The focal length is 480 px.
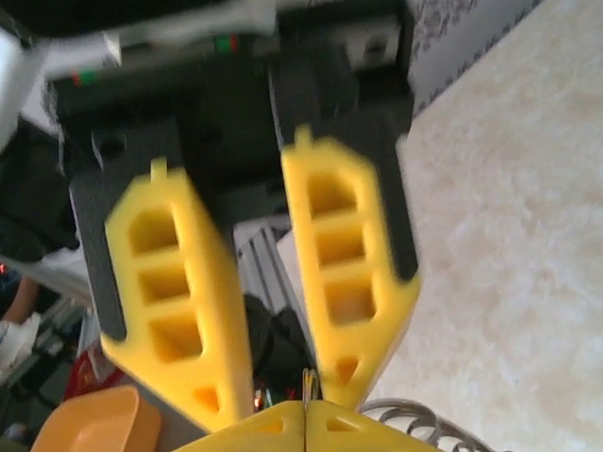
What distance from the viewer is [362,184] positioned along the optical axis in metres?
0.11

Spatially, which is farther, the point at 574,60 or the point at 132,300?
the point at 574,60

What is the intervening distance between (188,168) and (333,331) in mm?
52

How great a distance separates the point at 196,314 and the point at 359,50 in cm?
8.2

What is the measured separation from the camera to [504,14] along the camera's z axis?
0.79 m

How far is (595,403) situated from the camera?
0.38 meters

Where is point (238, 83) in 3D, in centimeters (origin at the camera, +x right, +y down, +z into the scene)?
(-1.5, -3.5, 12.0)

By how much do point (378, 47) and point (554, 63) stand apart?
603mm

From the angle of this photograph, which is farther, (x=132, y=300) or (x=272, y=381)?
(x=272, y=381)

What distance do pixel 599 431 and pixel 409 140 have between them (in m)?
0.48

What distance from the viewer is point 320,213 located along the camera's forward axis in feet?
0.39

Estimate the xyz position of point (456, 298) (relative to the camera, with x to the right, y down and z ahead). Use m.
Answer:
(0.169, 0.079, 0.521)

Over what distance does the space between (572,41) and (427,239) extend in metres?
0.33

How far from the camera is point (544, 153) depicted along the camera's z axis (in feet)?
1.81

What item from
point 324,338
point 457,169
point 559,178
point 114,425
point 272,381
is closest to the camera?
point 324,338

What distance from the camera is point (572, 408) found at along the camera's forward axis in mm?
385

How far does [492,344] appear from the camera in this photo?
46.2 cm

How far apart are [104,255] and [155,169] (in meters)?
0.02

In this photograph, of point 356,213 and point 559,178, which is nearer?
point 356,213

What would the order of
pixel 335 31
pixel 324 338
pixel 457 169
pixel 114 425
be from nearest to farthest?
pixel 324 338
pixel 335 31
pixel 457 169
pixel 114 425

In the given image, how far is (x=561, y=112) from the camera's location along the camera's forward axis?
1.876 feet

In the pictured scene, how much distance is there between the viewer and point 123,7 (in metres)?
0.10

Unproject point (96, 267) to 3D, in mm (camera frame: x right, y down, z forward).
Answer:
(-46, 9, 109)
